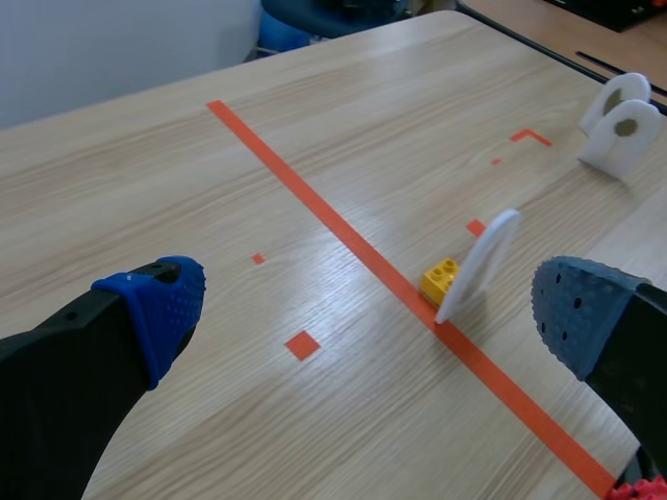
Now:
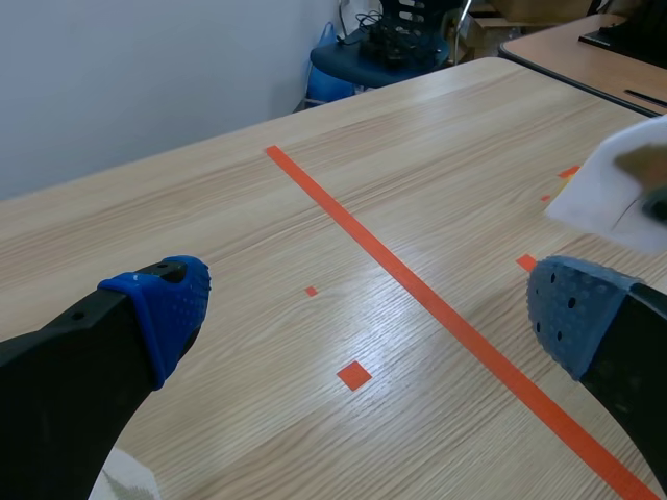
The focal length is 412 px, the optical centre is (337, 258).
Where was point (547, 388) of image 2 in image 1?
[490, 351]
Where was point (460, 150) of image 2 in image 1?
[414, 110]
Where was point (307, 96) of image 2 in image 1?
[259, 44]
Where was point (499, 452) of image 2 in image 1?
[443, 415]
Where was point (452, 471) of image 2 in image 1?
[398, 436]
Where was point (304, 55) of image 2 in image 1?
[255, 1]
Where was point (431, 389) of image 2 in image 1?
[379, 356]
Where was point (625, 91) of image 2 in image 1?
[577, 53]
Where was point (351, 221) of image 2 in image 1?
[301, 184]
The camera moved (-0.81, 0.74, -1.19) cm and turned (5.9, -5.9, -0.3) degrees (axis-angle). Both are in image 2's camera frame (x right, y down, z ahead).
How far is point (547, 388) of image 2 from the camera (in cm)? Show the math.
Same point in image 1: (490, 351)
Lens distortion: small
Corrected for the turn = (490, 351) rotated by (-5.9, 5.9, 0.3) degrees = (545, 403)
Parallax in y = 403 - 388 = 15 px
Pixels from centre = 403 - 258 = 145 px
Depth = (focal length × move down - pixels from centre × move ahead) / parallax = (412 × 0.74 - 145 × (-1.19)) / 15 = (304.88 - (-172.55)) / 15 = 477.43 / 15 = 31.8 cm
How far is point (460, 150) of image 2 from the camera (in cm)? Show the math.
Same point in image 1: (414, 110)
Lens distortion: small
Corrected for the turn = (414, 110) rotated by (-5.9, 5.9, 0.3) degrees = (456, 154)
Parallax in x = 456 - 460 = -4 px, too small to triangulate
Depth ≈ 54.4 cm
